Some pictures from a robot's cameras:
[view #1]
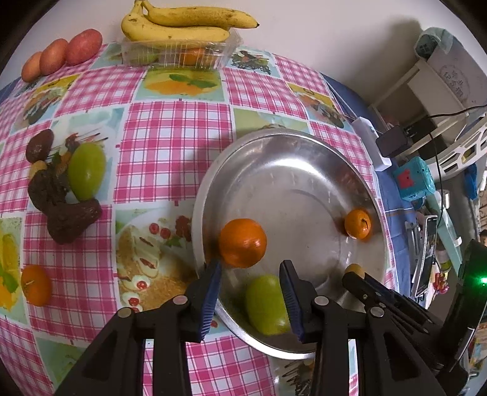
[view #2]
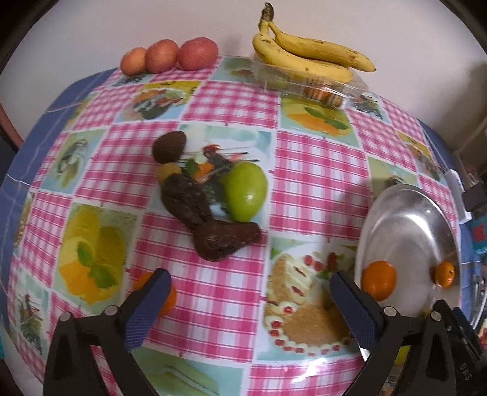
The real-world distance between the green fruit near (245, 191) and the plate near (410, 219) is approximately 225 mm.
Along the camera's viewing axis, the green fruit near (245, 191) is 155 mm out.
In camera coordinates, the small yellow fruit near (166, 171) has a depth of 173 mm.
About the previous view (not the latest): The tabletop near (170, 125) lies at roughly 186 mm from the camera.
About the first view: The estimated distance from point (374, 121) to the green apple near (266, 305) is 563 mm.
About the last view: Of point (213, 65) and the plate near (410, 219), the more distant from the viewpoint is point (213, 65).
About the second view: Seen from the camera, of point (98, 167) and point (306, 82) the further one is point (306, 82).
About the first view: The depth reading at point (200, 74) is 240 mm.
